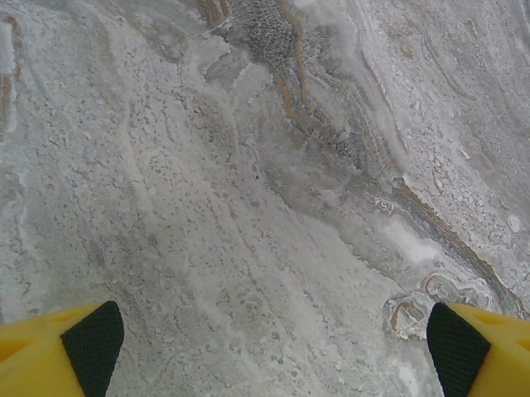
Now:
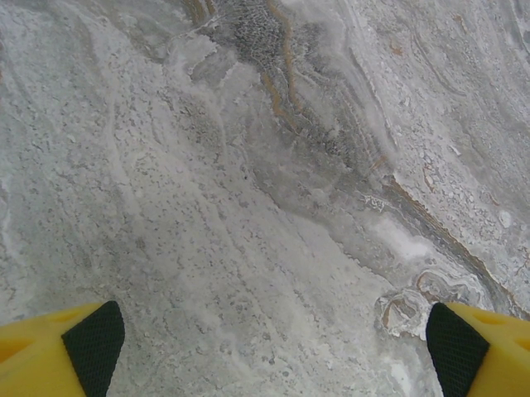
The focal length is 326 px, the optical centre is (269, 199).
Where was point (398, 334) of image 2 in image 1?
[406, 337]
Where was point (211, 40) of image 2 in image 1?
[225, 40]
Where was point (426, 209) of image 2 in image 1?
[435, 212]
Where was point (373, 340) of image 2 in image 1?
[382, 342]
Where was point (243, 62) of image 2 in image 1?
[256, 63]
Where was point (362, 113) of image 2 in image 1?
[372, 116]
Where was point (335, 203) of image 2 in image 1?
[345, 204]
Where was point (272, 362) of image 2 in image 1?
[280, 362]
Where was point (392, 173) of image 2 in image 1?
[402, 175]
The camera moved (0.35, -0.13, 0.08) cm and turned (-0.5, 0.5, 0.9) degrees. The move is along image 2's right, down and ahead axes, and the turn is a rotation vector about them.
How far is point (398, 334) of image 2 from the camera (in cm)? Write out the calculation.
Match in image 1: (406, 337)
Lens distortion: small
Without the rotation = (406, 337) rotated by (0.5, -0.5, -0.9) degrees = (404, 331)
Parallax in x = 404 - 398 = 6 px, too small to triangulate
Depth ~ 15.6 cm
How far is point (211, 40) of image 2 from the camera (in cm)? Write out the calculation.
Match in image 1: (225, 40)
Lens distortion: small
Without the rotation = (225, 40) rotated by (0.5, -0.5, -0.9) degrees = (219, 37)
Parallax in x = 219 - 211 = 8 px, too small to triangulate
Depth ~ 14.4 cm
